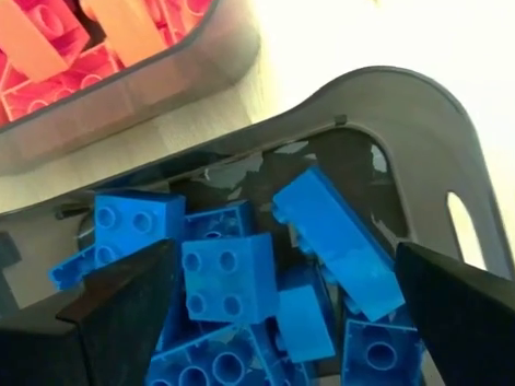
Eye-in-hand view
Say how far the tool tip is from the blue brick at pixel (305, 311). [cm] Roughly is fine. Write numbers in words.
Five centimetres.
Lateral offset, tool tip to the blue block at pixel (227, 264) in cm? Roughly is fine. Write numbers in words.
Left two centimetres.
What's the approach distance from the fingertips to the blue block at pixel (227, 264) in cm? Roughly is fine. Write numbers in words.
Two centimetres.
